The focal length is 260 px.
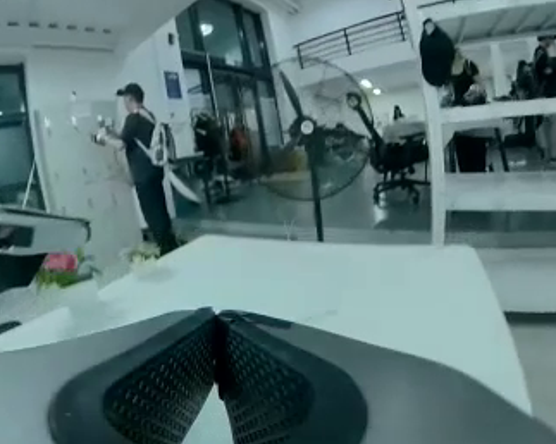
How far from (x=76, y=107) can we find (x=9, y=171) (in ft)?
3.694

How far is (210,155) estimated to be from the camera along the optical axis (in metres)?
3.948

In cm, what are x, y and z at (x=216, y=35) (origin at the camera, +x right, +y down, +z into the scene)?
(-111.7, -380.1, 439.2)

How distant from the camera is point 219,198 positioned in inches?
155.52

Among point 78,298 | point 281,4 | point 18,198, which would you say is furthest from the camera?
point 281,4

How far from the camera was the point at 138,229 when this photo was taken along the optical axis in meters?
2.757

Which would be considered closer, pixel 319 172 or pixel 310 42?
pixel 319 172

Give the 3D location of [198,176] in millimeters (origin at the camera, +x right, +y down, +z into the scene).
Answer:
(-1224, -703, 3888)

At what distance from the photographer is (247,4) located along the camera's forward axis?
4.957 meters

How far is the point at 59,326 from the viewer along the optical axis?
34.8 cm

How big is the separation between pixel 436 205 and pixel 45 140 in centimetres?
303.6

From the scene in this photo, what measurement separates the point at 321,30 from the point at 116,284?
7681mm

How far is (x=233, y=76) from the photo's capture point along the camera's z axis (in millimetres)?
4842

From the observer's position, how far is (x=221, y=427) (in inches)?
8.69

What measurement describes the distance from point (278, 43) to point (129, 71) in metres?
4.507

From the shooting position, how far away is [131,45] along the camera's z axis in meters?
2.497

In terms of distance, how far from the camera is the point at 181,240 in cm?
243.9

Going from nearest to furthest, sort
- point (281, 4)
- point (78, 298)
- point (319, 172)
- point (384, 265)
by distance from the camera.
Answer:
point (78, 298)
point (384, 265)
point (319, 172)
point (281, 4)

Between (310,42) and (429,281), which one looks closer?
(429,281)

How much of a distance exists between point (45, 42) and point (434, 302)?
374.6 cm

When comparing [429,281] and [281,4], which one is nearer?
[429,281]

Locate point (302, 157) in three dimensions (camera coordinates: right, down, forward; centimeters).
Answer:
(14.3, -36.1, 146.7)

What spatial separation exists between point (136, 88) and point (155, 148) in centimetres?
61.7
